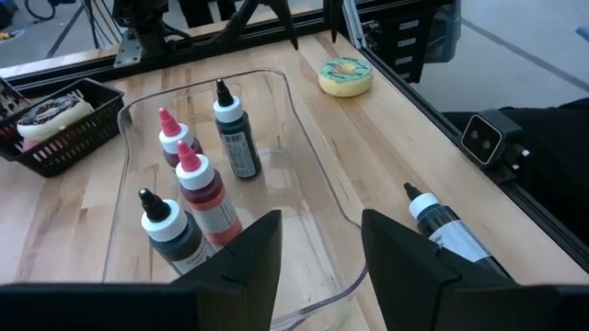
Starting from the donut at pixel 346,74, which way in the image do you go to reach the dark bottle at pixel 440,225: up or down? down
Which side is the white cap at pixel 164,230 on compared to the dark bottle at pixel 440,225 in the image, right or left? left
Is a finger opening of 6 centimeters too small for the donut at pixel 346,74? Yes
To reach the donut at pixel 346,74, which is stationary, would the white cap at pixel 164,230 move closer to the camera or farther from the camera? farther
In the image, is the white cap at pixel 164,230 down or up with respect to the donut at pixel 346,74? down
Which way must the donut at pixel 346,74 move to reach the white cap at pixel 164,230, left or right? left
